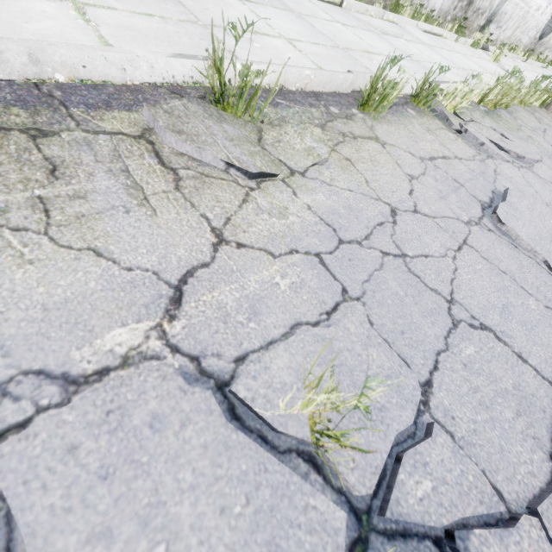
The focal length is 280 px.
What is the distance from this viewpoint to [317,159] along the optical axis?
5.67 ft

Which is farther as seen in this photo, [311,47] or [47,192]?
[311,47]

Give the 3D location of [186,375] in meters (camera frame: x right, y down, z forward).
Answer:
(-0.25, 0.28, 0.79)

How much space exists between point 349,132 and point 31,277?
2.20m

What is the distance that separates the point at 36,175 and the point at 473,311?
2.03m

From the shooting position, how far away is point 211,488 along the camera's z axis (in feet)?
2.18

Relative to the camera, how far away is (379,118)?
256 cm

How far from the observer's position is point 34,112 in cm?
123

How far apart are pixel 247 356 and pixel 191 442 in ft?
0.95

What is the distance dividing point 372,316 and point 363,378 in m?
0.30

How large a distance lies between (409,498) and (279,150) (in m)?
1.71

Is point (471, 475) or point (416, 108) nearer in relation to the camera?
point (471, 475)

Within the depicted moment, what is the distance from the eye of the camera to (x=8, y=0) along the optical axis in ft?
5.52

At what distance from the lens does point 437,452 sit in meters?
0.89

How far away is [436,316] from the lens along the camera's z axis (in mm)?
1304

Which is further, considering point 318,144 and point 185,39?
point 185,39

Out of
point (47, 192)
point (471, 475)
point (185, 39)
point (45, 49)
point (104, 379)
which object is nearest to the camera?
point (104, 379)

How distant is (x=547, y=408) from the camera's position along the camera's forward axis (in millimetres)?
1199

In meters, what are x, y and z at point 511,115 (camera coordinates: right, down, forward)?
(3.98, -2.72, 4.66)

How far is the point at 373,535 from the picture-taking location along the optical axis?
0.75m

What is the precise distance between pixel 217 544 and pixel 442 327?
3.86 ft

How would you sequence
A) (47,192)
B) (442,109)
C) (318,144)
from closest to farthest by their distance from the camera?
(47,192) < (318,144) < (442,109)

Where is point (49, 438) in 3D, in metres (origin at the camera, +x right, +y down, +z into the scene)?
(-0.51, 0.37, 0.62)
